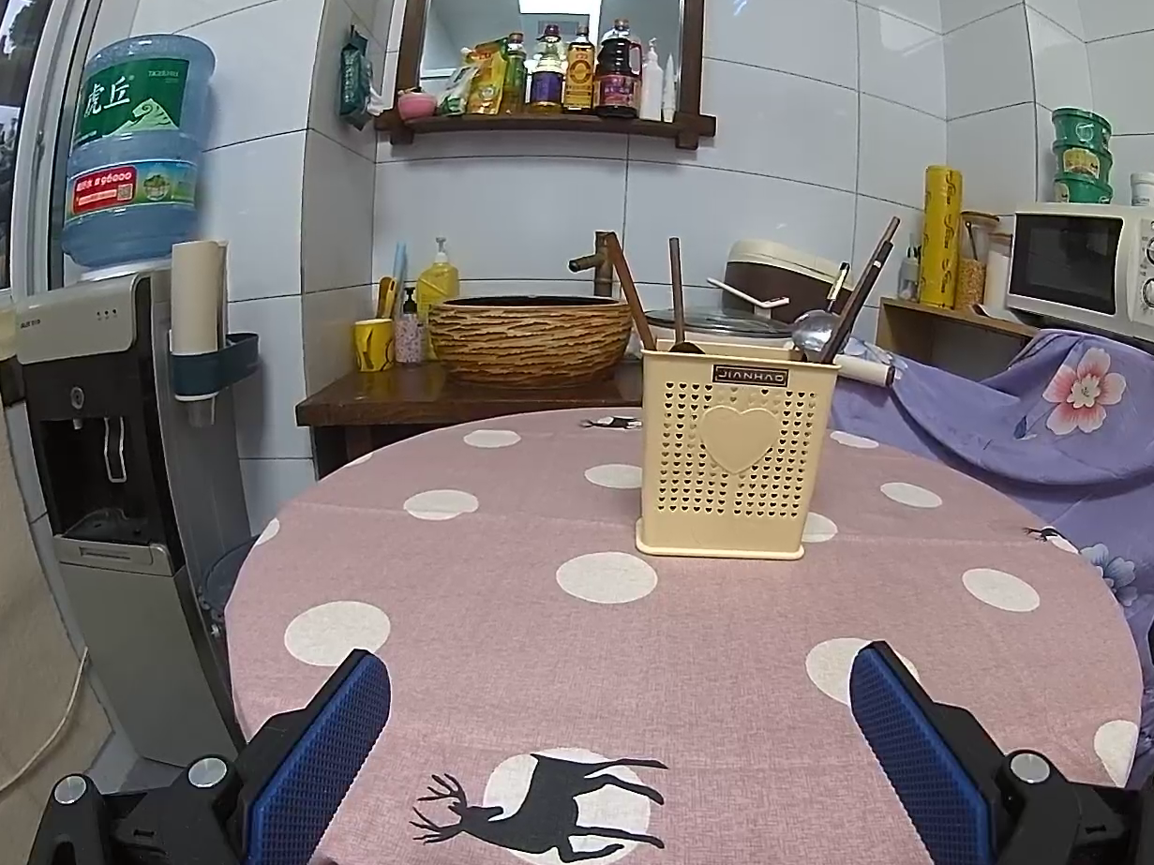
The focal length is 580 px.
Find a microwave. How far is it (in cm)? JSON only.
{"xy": [1091, 268], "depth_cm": 74.7}
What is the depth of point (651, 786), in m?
0.231
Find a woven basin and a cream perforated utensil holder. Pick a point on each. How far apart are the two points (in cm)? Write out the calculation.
Woven basin: at (530, 338), depth ~ 89.2 cm
Cream perforated utensil holder: at (734, 454), depth ~ 40.6 cm
Offset across the image ~ 31.1 cm
Depth offset = 89.2 - 40.6 = 48.6 cm
Straight-line distance = sqrt(offset across the image**2 + depth offset**2) = sqrt(31.1**2 + 48.6**2) = 57.7 cm
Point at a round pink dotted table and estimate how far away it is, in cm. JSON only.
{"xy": [530, 622], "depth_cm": 34.8}
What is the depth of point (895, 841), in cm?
19.3
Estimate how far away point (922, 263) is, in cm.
121.3
